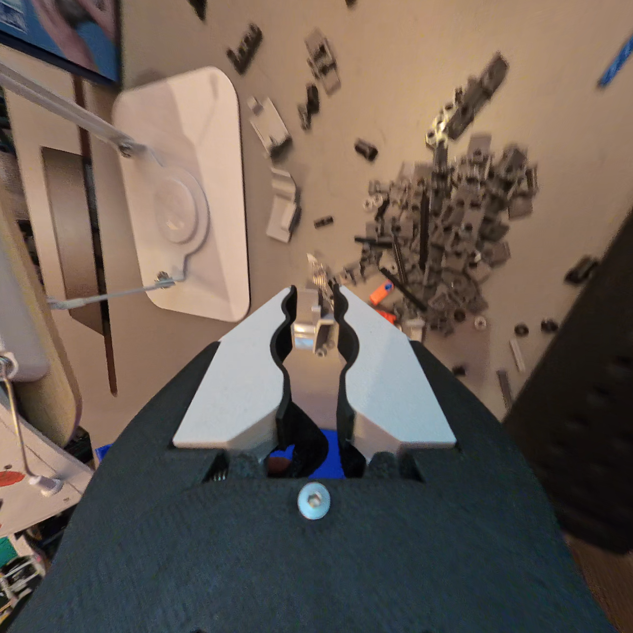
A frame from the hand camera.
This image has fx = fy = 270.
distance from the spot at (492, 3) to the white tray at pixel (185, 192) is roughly 0.261 metres
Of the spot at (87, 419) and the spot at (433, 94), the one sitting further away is the spot at (87, 419).
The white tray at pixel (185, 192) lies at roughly 0.262 metres from the camera.
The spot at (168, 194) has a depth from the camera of 0.272 metres.
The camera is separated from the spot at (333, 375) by 0.263 metres.
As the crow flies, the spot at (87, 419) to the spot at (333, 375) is 0.579 metres.
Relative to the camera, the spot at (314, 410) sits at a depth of 0.284 metres.
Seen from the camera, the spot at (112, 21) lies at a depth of 0.247 metres.
